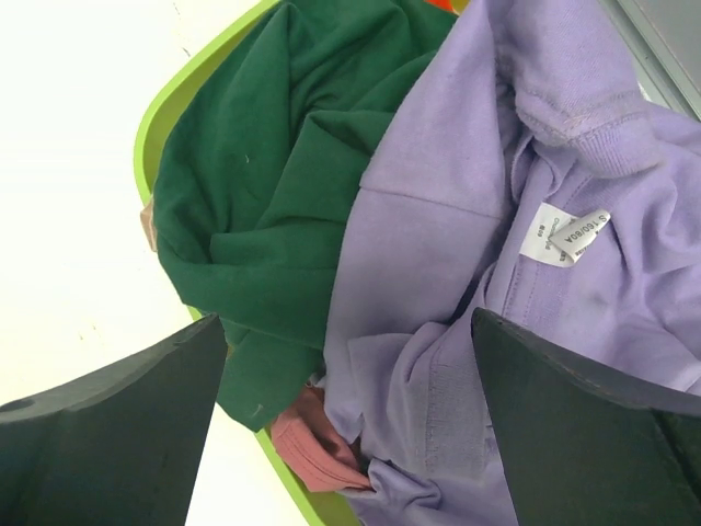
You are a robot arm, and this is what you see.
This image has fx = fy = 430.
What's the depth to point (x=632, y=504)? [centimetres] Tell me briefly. Roughly 6.6 cm.
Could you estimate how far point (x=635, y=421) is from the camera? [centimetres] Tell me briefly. 6.2 cm or so.
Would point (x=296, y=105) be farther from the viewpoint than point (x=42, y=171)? No
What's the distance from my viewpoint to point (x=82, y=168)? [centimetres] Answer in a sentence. I'd estimate 42.1 cm.
